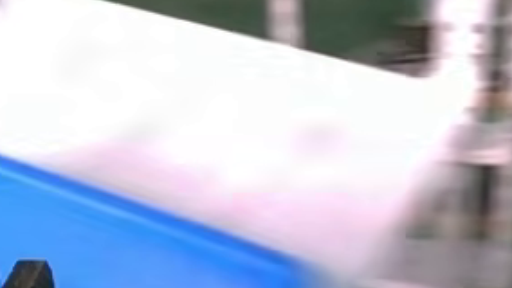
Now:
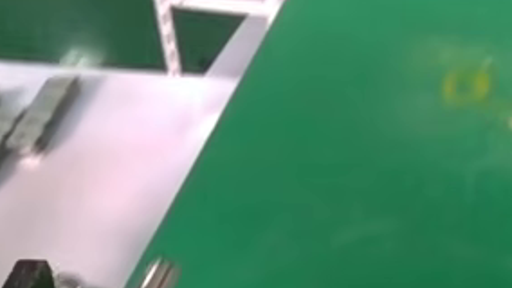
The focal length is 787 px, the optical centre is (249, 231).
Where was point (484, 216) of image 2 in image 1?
out of view
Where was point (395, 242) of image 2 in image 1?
out of view
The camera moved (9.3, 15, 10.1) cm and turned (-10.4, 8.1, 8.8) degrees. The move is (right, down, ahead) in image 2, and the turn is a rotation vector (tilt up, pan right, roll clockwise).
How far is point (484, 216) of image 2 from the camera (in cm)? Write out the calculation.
Match in image 1: out of view, so can't triangulate
Estimated depth ≈ 42.3 cm
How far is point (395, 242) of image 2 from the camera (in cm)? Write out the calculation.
Match in image 1: out of view, so can't triangulate
Estimated depth ≈ 41.4 cm
